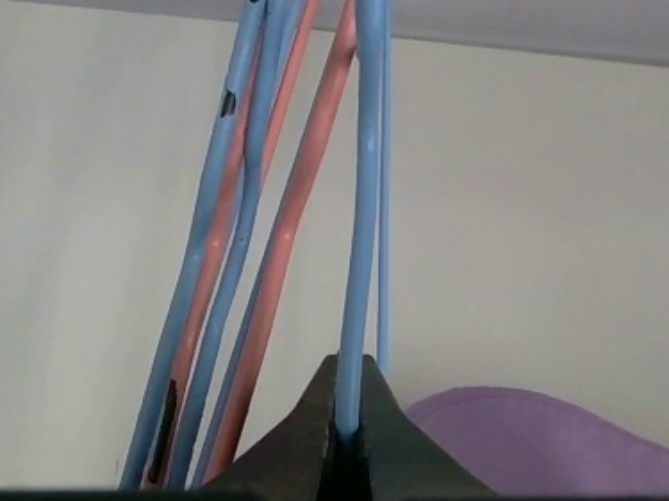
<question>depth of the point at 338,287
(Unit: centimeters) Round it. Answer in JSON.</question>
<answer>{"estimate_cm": 50}</answer>
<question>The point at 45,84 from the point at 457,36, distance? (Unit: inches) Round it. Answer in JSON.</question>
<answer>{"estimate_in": 14}</answer>
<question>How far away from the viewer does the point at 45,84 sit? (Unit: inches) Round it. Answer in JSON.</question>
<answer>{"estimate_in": 22}</answer>
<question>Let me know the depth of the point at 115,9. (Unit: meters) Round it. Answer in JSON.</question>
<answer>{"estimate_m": 0.61}</answer>
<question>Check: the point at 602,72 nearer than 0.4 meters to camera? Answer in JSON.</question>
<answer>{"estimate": false}</answer>
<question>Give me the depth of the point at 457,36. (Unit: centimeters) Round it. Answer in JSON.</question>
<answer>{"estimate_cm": 65}</answer>
